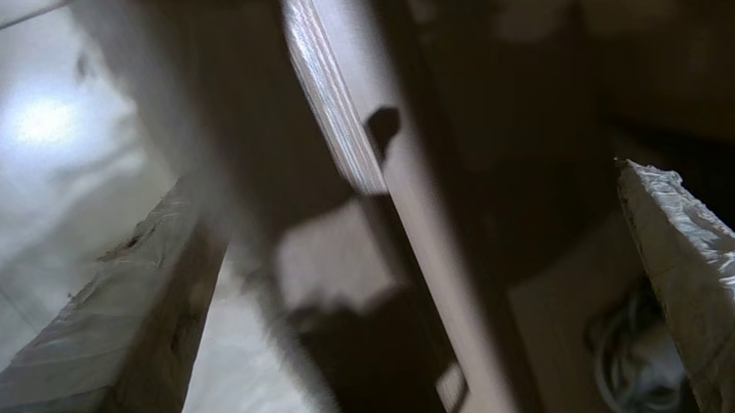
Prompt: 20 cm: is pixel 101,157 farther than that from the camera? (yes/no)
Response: Yes

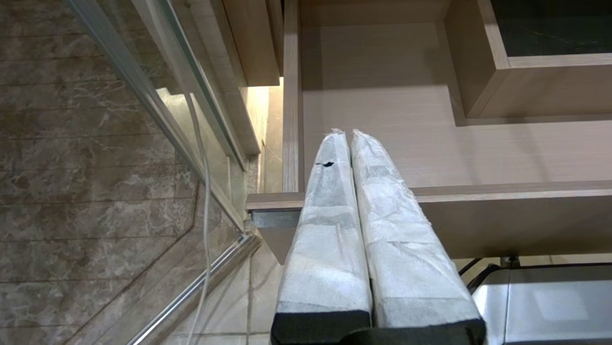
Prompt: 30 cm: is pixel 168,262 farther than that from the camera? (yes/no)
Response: Yes

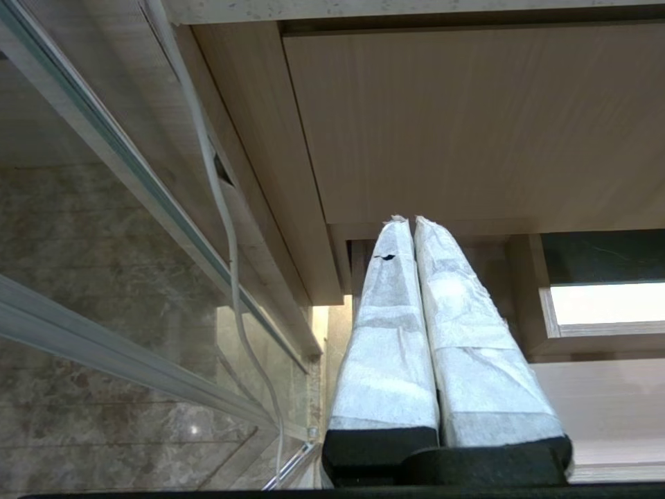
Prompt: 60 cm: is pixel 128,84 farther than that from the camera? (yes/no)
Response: No

